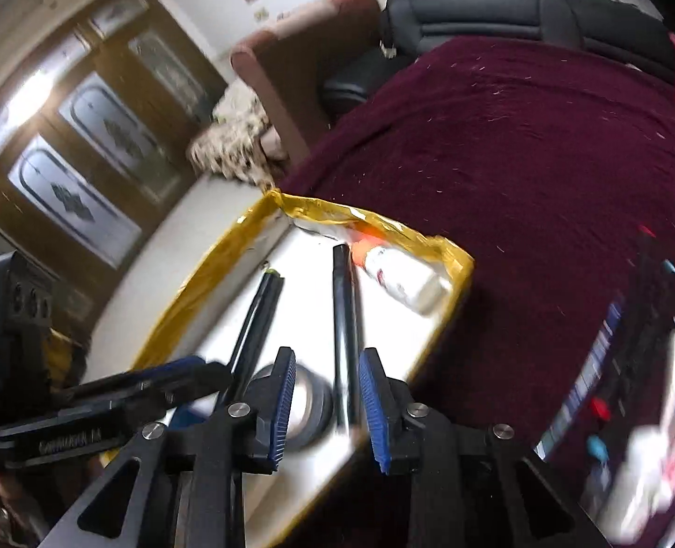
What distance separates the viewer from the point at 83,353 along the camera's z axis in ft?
6.757

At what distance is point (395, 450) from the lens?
6.5cm

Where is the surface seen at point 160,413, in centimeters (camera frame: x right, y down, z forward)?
(-7.9, 6.2, 10.1)

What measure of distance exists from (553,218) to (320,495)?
0.237 metres

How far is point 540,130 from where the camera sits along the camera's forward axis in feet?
0.716

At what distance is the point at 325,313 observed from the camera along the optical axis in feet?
0.672

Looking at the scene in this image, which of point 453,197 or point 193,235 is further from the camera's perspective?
point 193,235

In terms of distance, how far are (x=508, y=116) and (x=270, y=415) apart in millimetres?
350

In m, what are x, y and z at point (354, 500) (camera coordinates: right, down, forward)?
(0.011, 0.130, 0.129)

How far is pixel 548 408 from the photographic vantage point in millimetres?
115

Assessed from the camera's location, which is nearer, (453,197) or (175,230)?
(453,197)

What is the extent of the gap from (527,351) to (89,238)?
3108mm

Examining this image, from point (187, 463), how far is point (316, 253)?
7.65 inches

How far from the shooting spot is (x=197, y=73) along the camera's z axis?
2231 millimetres

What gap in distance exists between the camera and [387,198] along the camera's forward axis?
0.250m

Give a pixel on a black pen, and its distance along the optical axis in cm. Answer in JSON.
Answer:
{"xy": [342, 319], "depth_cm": 18.2}

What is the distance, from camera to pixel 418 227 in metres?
0.219

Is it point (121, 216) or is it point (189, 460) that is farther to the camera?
point (121, 216)
